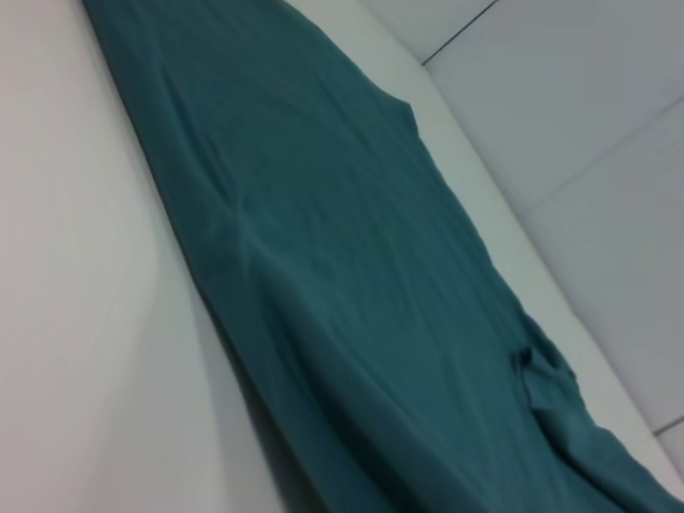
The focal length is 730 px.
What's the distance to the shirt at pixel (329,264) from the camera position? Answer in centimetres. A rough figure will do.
41
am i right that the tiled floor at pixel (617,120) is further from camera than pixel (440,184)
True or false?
True.
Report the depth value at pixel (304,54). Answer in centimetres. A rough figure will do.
66
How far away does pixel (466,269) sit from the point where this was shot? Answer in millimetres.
640
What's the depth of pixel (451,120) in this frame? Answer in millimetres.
1235
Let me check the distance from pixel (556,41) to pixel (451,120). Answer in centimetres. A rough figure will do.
21
